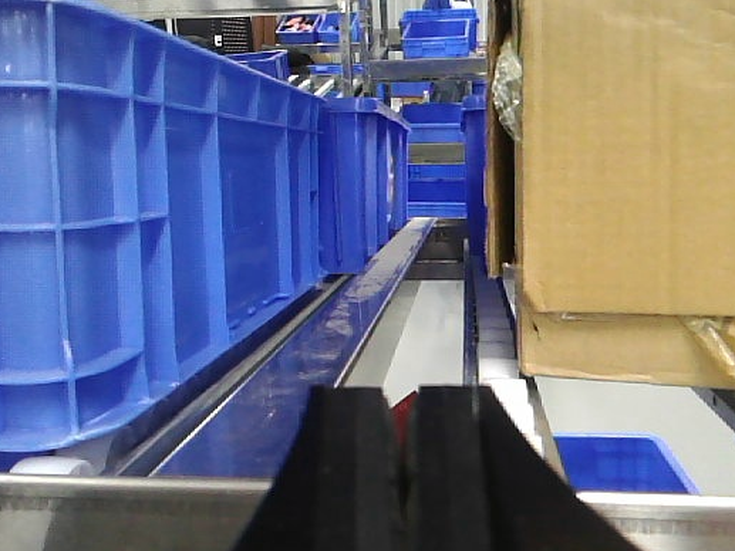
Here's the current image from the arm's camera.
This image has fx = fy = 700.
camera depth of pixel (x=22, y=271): 25.8cm
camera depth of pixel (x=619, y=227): 32.4cm
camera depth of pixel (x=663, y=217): 31.9cm
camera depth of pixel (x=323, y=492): 8.7cm
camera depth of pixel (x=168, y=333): 31.6cm
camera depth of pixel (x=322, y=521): 8.2cm
